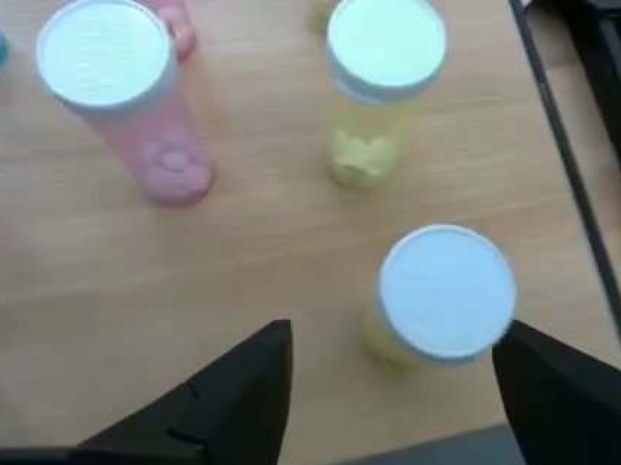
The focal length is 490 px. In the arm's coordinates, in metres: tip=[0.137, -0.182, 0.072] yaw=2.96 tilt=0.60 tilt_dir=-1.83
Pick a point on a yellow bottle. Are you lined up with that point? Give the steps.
Yellow bottle: pixel (439, 296)
Spot straight below the gripper: (403, 346)
Offset right in the image ~ 0.004 m
Offset up in the image ~ 0.008 m
Image right, in the arm's axes = (cos(yaw), sin(yaw)) = (cos(2.96), sin(2.96)) = (-0.984, 0.181)
Image up, in the arm's axes = (-sin(yaw), cos(yaw)) = (-0.181, -0.984)
Move = offset right * image right + offset up * image up = 0.004 * (-0.984, 0.181) + 0.008 * (-0.181, -0.984) = (-0.005, -0.007) m
Goal = tip + move = (0.137, -0.182) + (-0.005, -0.007) = (0.132, -0.189) m
Length of the move = sqrt((-0.005)**2 + (-0.007)**2) = 0.009 m
Lined up (within 0.02 m)? 0.009 < 0.02, so yes
